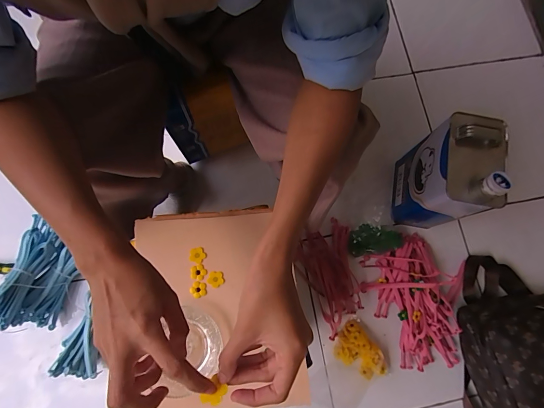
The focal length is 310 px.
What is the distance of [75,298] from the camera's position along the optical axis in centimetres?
67.1

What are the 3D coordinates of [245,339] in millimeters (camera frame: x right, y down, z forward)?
(-22, 113, 255)

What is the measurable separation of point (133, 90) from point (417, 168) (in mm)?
541

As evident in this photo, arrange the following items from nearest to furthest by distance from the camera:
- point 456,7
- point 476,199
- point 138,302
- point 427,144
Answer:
point 138,302 < point 476,199 < point 427,144 < point 456,7

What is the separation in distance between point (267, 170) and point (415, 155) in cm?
32.5

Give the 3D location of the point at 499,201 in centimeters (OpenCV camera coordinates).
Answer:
(37.7, -0.3, 50.0)

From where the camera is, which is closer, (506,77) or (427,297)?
(427,297)

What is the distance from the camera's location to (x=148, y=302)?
0.261 meters

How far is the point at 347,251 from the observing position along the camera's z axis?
0.699 meters

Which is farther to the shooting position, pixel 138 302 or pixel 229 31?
pixel 229 31

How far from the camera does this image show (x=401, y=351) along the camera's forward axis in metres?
0.655

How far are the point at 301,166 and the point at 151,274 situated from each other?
17.1 centimetres

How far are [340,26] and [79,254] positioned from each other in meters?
0.300

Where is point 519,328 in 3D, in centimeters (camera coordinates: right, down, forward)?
(46.5, 23.3, 56.4)

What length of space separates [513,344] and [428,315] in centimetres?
14.5

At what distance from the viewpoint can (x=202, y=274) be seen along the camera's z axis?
1.517ft

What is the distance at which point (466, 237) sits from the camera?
2.373 feet

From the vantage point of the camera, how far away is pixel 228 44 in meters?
0.436

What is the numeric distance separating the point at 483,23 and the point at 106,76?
3.637 feet

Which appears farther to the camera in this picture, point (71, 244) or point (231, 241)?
point (231, 241)

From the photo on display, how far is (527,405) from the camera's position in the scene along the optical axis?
1.713 feet

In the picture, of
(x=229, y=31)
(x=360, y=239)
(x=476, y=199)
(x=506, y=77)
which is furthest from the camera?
(x=506, y=77)

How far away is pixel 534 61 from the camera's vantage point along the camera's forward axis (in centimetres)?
83.7
